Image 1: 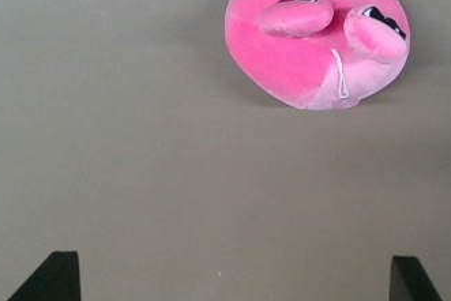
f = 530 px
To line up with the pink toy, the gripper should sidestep right.
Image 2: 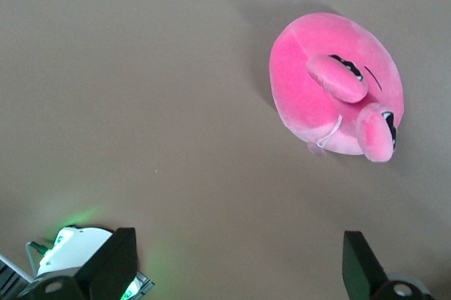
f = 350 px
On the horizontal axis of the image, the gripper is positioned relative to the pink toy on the left.
